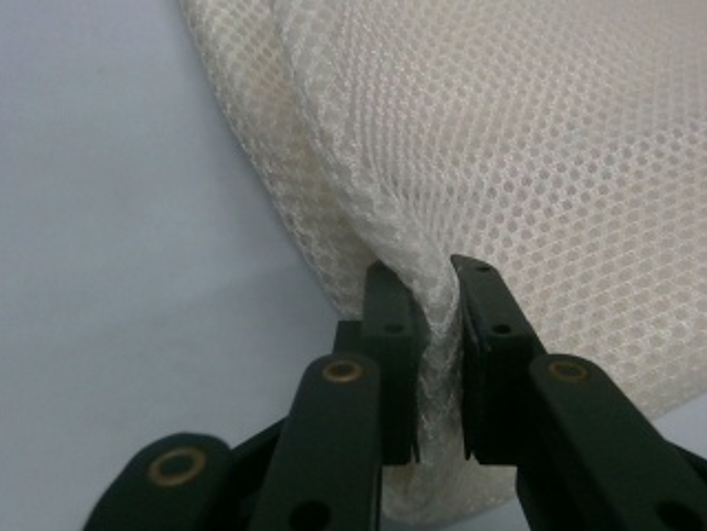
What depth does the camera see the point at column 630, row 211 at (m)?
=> approximately 0.145 meters
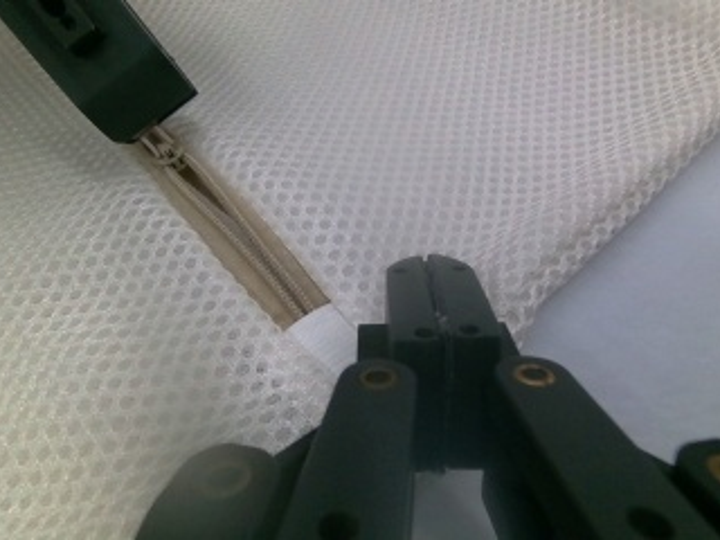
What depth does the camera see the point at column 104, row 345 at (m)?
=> approximately 0.093 meters
